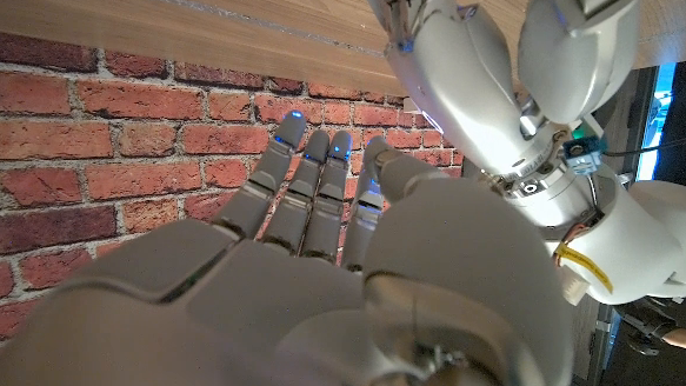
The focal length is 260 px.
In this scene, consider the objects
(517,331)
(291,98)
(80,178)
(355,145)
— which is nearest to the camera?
(517,331)

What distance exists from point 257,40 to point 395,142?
587 mm

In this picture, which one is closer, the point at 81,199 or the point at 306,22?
the point at 306,22

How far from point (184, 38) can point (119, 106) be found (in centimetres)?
19.7

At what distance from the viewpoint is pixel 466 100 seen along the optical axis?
15.0 cm

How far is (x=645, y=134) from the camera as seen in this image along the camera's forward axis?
4.334ft

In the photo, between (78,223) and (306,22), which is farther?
(78,223)

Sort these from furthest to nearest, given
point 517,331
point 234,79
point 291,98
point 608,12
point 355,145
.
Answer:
point 355,145 > point 291,98 > point 234,79 > point 608,12 > point 517,331

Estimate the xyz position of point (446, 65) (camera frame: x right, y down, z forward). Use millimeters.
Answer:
(58, -65, 143)

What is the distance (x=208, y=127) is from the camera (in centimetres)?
58.5

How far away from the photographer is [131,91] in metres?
0.509

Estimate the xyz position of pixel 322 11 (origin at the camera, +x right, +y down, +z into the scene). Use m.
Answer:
(-0.025, -0.213, 0.335)

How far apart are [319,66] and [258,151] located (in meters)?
0.237

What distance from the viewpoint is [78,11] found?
1.143ft

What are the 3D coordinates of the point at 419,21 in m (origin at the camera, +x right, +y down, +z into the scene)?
(0.041, -0.083, 0.138)

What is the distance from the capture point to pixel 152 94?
52.7cm

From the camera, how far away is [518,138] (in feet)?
0.527

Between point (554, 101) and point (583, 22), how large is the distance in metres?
0.038

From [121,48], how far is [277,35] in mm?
294

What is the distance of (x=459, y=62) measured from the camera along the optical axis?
0.466 feet

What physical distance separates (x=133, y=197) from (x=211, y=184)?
13.8 centimetres

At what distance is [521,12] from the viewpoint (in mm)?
327

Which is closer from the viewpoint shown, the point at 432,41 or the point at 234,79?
the point at 432,41
